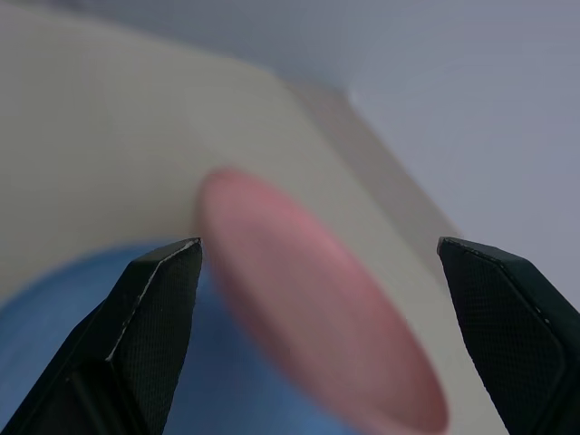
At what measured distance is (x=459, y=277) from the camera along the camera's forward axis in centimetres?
9.1

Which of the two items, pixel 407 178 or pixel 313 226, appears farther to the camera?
pixel 407 178

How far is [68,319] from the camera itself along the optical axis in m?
0.143

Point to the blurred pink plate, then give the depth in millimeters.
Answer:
(316,299), 252 millimeters

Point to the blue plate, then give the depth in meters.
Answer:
[27, 342], 0.129 meters

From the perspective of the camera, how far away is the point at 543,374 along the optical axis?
61 millimetres

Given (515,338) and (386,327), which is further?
(386,327)

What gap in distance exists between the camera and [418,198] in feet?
1.813

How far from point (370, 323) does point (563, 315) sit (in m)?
0.211

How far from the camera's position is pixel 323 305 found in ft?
0.831

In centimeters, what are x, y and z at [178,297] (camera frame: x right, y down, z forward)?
(-2.6, 1.8, 8.2)

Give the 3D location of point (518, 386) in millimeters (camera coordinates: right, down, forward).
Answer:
(44, 32, 67)

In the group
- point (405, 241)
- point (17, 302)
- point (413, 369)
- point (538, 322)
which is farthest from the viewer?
point (405, 241)

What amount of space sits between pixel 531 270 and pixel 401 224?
39.9cm

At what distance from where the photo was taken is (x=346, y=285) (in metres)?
0.284

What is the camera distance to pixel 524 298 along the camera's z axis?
0.066 meters

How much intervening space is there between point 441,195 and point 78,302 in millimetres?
542

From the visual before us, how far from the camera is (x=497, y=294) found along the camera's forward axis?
0.074 metres
